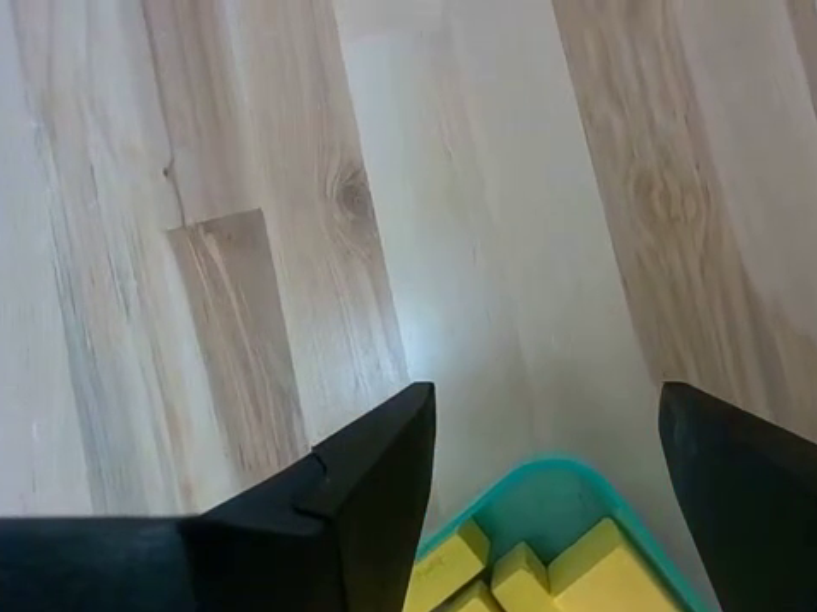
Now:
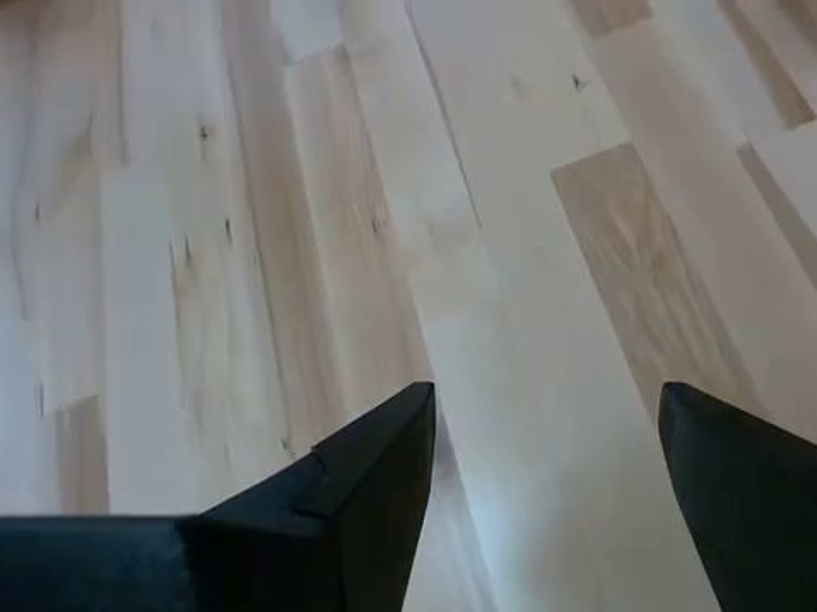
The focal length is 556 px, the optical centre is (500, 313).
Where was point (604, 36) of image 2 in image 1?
out of view
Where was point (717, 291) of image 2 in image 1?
[695, 50]
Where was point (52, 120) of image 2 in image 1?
out of view
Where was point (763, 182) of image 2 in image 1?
out of view
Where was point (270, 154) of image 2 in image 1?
out of view
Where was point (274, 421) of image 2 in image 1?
[152, 144]
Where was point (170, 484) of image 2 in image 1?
[19, 207]
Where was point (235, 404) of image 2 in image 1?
[101, 119]
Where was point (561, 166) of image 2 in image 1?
out of view
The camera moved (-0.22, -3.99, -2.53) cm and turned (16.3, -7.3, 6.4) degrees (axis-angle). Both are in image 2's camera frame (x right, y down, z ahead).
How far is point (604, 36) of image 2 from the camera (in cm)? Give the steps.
Same point in image 1: out of view, so can't triangulate
Depth: about 31.5 cm
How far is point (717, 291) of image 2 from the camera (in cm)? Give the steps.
Same point in image 1: (695, 50)
Lens distortion: small
Corrected for the turn = (695, 50) rotated by (-16.3, 7.3, -6.4) degrees = (735, 194)
Disparity in y = 194 - 291 = -97 px
Pixels from centre = 194 - 313 = -119 px
Depth = (focal length * move down - pixels from centre * move ahead) / disparity = (556 * (-3.99) - (-119) * (-2.53)) / (-97) = (-2218.44 - 301.07) / (-97) = -2519.51 / (-97) = 26.0 cm
